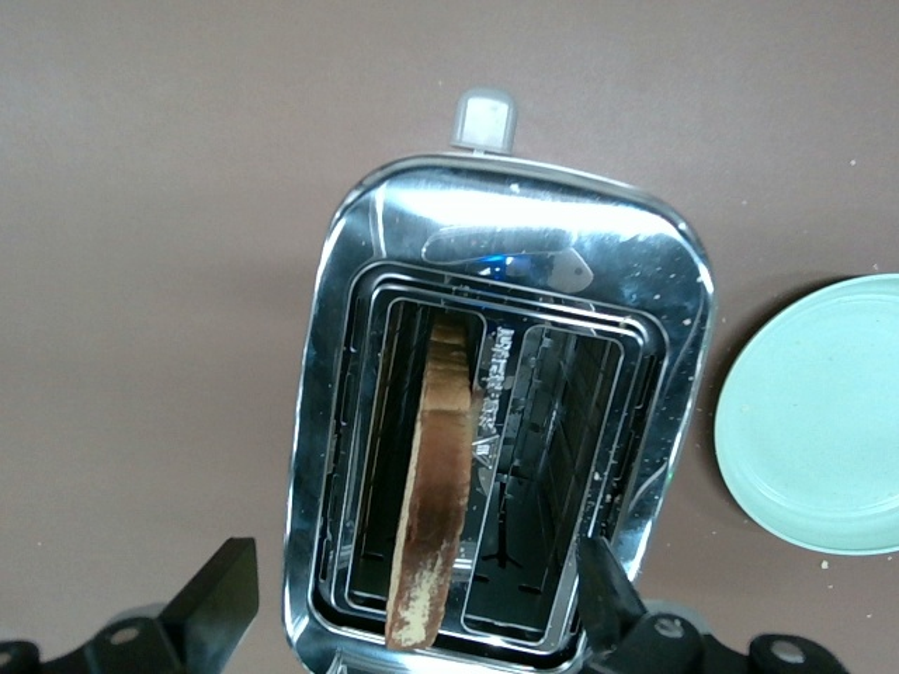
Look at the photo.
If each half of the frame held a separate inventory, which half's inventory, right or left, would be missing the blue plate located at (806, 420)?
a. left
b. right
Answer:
a
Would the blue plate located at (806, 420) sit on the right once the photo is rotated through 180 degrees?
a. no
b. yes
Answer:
a
